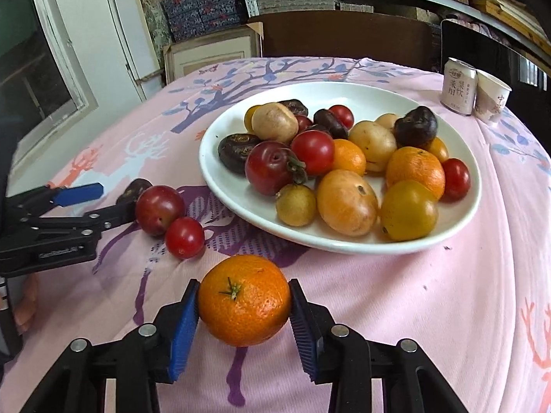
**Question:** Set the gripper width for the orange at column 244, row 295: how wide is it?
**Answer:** I'd estimate 1.7 in.

